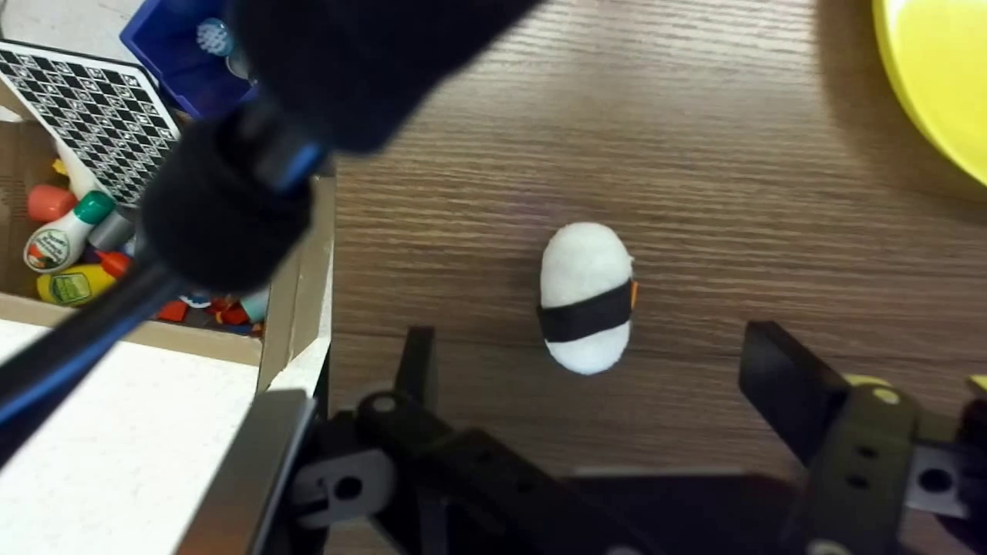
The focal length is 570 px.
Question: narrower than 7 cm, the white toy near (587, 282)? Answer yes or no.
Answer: yes

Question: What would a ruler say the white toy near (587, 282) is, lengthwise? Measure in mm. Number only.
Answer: 57

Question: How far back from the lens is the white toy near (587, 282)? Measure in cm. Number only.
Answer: 19.5

